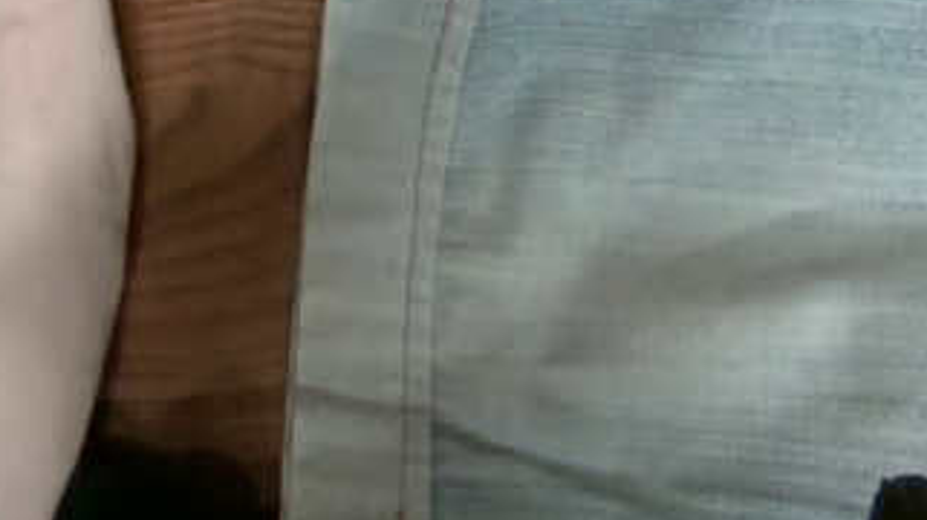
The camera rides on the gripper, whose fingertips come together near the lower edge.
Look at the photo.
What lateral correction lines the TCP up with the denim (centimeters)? 9.5 right
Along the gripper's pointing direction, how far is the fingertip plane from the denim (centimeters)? 12.8
